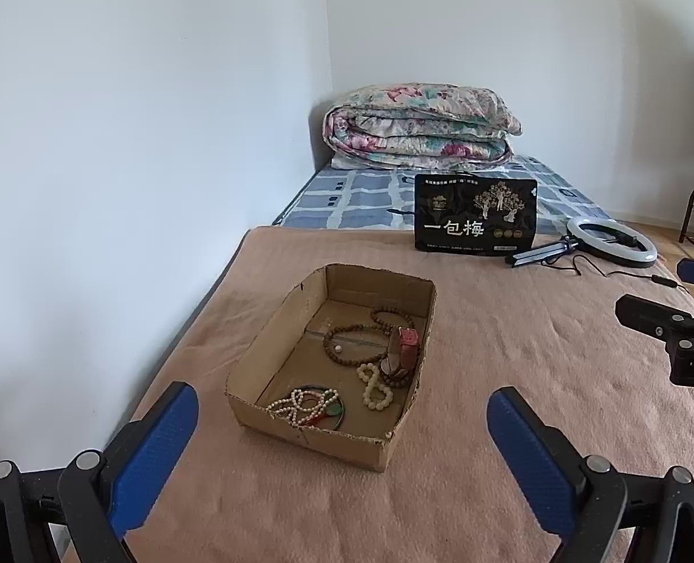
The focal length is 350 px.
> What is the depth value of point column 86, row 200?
0.30 meters or so.
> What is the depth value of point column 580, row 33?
1.17 meters or so.
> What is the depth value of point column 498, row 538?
0.22 meters or so.
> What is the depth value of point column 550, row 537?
0.21 meters or so.
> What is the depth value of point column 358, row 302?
0.52 meters or so.
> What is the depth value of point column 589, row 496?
0.06 meters or so.
